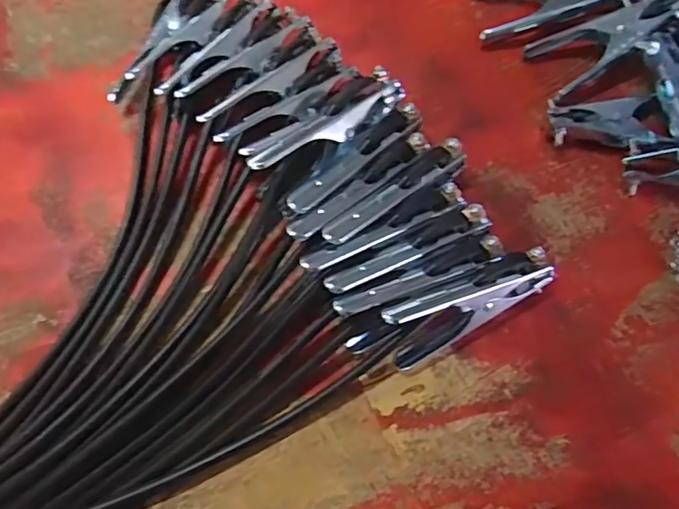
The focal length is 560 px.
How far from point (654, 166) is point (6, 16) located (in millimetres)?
601

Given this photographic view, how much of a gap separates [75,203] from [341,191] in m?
0.23

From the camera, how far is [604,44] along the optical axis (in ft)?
1.51

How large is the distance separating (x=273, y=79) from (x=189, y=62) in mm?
69

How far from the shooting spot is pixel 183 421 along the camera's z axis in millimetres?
426

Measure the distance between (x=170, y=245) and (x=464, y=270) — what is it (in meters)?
0.23

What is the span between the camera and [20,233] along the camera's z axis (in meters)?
0.47

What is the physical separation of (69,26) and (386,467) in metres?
0.48

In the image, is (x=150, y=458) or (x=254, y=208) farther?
(x=254, y=208)

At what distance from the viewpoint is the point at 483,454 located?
41.2 cm

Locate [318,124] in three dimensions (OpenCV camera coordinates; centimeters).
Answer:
(-1.6, -9.9, 42.7)

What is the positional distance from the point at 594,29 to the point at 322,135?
0.26 meters

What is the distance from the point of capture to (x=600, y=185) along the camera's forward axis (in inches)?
17.85

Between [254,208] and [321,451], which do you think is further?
[254,208]

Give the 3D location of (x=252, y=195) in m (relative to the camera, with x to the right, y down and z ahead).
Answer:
(-0.072, -0.049, 0.466)

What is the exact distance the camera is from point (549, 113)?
455 millimetres

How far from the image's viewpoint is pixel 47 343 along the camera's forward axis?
44.2 centimetres

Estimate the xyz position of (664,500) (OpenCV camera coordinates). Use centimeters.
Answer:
(23.0, 17.4, 39.0)

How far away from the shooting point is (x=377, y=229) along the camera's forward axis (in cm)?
40.8

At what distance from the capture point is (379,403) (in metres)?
0.42
